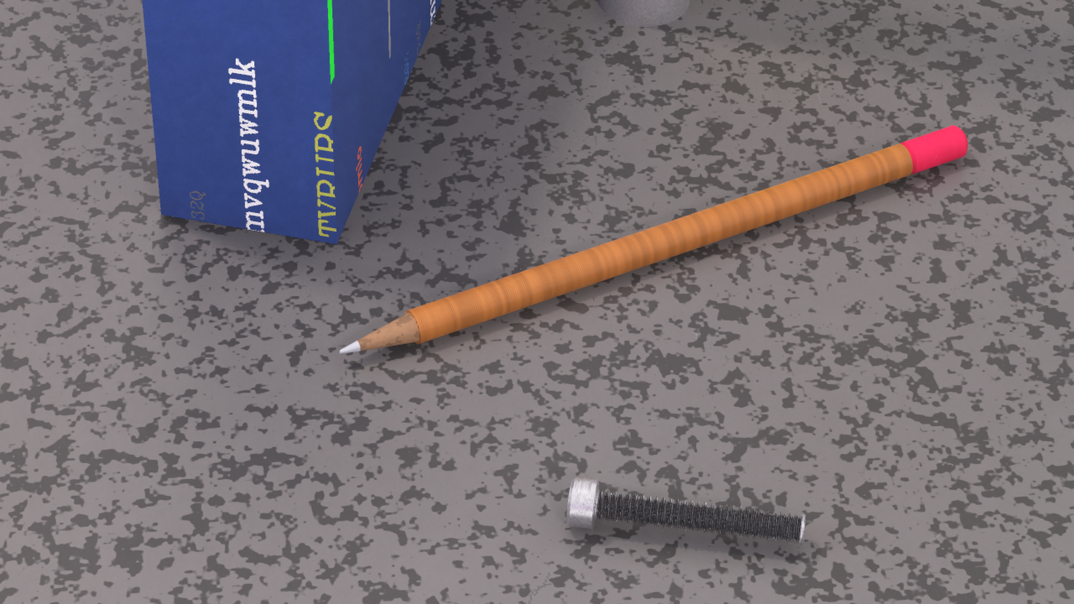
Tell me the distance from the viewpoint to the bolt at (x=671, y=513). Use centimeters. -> 57.1
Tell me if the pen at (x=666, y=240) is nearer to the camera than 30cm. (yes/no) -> No
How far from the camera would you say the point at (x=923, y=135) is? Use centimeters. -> 65.4
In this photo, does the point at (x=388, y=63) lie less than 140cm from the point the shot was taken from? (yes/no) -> Yes
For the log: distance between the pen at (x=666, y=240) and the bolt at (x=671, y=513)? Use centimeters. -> 7.7
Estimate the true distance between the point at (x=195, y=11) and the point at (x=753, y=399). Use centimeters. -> 13.3
